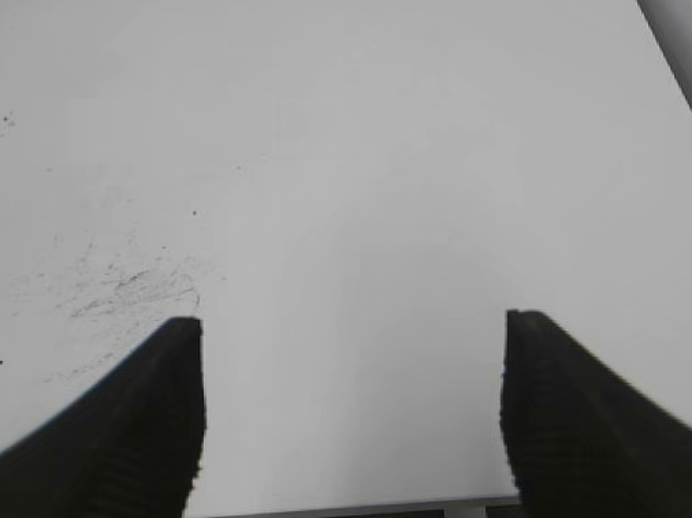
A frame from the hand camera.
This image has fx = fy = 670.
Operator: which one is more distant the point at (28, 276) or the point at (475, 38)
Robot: the point at (475, 38)
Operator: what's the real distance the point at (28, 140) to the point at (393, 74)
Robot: 26.3 cm
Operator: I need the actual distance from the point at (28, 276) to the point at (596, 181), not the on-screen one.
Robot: 35.9 cm
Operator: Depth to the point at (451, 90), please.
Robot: 48.2 cm
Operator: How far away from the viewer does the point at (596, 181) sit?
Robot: 43.1 cm
